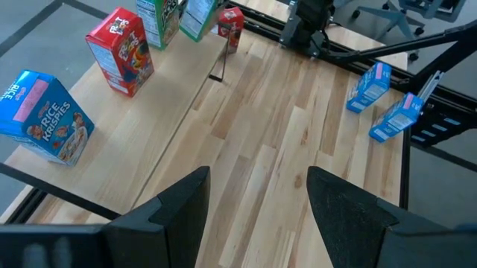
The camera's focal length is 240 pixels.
> The red box near (x=116, y=41): lateral and vertical shift needed to align the TCP, in centimetres?
17.7 cm left, 6.5 cm up
> does the gripper need to shift left to line up with the green cereal box near (x=158, y=11)
Yes or no?
yes
> is the blue cereal box near (x=45, y=121) on the gripper's right side
Yes or no?
no
